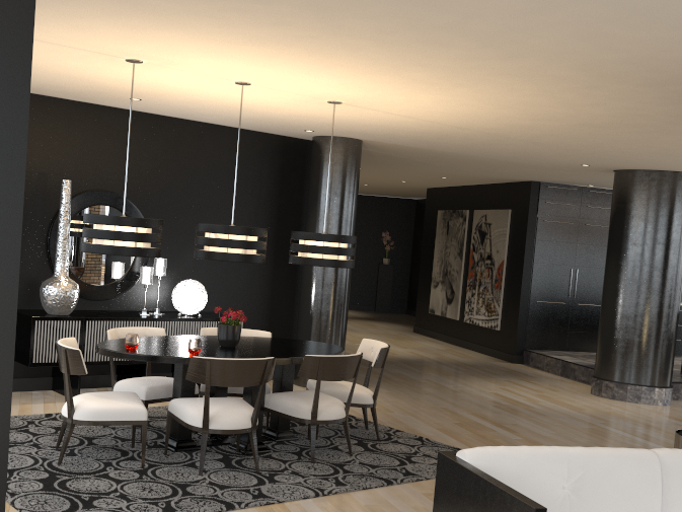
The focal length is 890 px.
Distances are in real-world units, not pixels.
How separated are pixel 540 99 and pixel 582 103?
0.31 metres

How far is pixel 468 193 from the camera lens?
604 inches

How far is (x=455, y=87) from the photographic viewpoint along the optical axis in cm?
621

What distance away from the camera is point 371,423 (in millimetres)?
8019

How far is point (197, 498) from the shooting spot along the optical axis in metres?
5.32

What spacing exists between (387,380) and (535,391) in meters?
1.80

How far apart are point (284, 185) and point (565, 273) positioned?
556 cm

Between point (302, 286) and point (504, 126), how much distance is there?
9.93ft

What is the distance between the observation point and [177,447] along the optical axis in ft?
21.0

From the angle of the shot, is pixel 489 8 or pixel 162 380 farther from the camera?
pixel 162 380

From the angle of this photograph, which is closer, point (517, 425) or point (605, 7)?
point (605, 7)

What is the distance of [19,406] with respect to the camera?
7.50 meters

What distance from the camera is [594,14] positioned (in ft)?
13.5

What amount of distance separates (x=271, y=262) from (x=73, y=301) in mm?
2637

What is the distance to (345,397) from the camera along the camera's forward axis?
7.20m

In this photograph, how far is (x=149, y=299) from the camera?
896 cm

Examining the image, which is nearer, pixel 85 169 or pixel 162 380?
pixel 162 380

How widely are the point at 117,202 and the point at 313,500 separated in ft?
13.8

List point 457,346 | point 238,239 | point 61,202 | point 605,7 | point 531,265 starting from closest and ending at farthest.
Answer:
point 605,7 < point 238,239 < point 61,202 < point 531,265 < point 457,346

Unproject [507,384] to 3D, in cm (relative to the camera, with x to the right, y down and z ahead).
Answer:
(208, 162, 1125)

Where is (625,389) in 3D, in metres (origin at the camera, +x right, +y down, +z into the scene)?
(3.36, 1.59, 10.70)

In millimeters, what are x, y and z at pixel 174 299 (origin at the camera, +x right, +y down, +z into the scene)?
(-1628, 428, 8682)

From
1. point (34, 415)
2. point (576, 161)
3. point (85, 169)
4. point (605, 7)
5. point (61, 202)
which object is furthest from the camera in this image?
point (576, 161)
